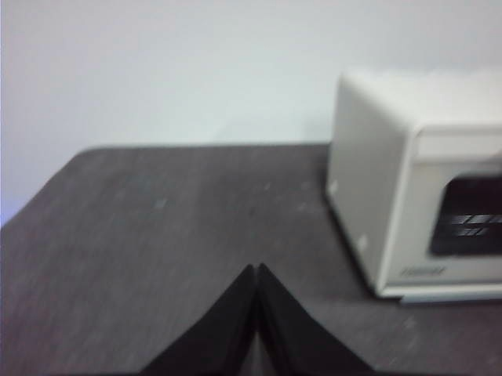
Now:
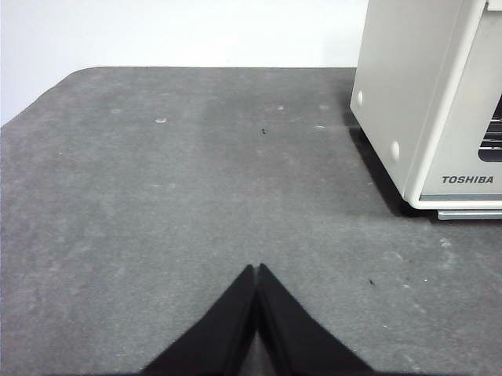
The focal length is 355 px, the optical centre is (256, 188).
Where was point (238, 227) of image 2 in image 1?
hidden
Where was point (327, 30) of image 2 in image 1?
[307, 112]
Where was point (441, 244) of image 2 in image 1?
[406, 326]
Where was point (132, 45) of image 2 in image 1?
[133, 128]
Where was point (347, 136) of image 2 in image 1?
[325, 217]
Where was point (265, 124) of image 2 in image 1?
[253, 205]
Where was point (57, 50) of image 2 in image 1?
[64, 133]
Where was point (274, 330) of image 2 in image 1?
on the gripper
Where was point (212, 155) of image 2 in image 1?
[207, 239]
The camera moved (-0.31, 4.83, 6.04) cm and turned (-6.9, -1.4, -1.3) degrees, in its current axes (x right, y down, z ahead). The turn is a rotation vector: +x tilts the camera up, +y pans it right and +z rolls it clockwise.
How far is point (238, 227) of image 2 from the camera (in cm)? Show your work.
In image 1: hidden, so can't triangulate
Estimated depth ≈ 31.6 cm
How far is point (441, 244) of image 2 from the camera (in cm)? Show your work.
In image 1: (406, 326)
Lens distortion: small
With the camera's turn undone = (406, 326) rotated by (6.9, 1.4, 1.3) degrees = (408, 283)
Shift in y = 283 - 244 = 39 px
Pixels from centre = 283 - 188 = 95 px
Depth = (focal length * move down - pixels from centre * move ahead) / shift = (355 * 4.83 - 95 * 6.04) / 39 = (1714.65 - 573.8) / 39 = 1140.85 / 39 = 29.3 cm
